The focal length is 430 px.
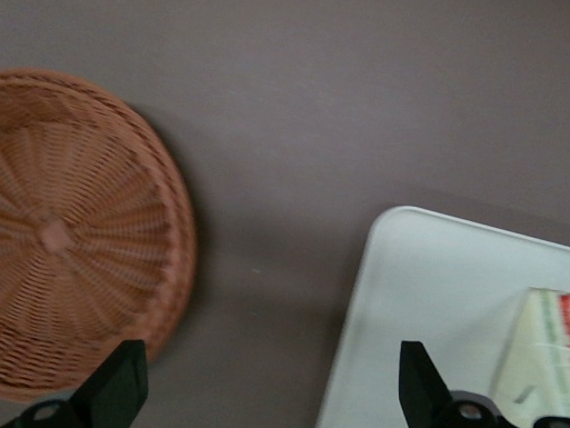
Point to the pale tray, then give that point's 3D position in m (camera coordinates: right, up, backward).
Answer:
(417, 304), at (0.127, -0.086, -0.406)

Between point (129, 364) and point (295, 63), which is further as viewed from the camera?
point (295, 63)

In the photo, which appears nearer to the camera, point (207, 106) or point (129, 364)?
point (129, 364)

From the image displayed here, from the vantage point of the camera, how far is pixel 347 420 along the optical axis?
42.5 cm

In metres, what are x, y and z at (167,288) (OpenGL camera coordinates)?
(-0.104, -0.066, -0.388)

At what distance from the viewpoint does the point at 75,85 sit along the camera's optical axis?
36.7 centimetres

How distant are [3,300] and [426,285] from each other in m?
0.411

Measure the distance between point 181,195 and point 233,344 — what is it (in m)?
0.163

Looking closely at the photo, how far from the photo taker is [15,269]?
0.434 metres

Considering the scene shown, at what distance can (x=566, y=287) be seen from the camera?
0.391 metres

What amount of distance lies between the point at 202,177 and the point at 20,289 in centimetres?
21.1

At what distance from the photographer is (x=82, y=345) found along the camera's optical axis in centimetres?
42.9

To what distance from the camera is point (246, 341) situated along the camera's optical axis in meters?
0.430

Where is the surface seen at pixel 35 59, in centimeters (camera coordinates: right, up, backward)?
(-23.9, 14.8, -42.3)

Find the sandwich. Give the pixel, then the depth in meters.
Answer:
(556,362), 0.337 meters

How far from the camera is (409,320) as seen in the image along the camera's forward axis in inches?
16.08

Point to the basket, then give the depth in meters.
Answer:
(51,237), 0.423 meters

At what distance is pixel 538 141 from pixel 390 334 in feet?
0.744

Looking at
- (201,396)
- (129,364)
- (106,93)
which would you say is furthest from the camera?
(201,396)

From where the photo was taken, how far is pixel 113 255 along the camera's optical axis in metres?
0.420
